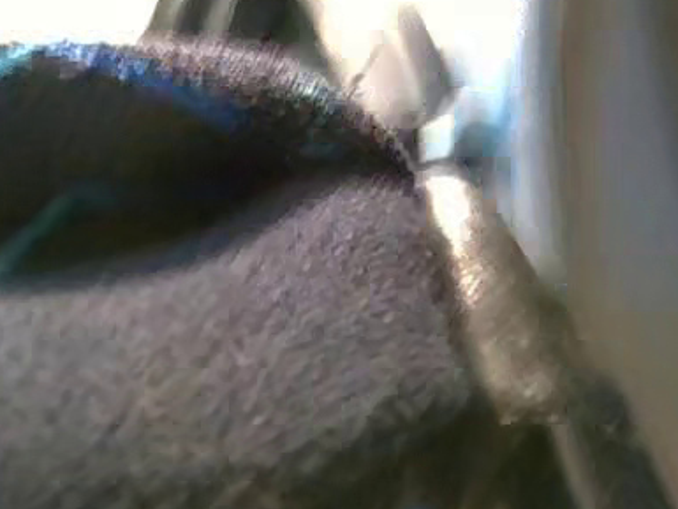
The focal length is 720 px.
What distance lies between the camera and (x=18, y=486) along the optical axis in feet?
0.288

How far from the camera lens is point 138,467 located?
0.325 ft

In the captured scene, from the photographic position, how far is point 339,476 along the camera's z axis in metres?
0.084

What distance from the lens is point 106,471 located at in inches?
3.79

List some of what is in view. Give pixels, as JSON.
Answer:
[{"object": "cloth", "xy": [97, 335]}]

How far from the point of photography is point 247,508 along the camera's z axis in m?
0.096
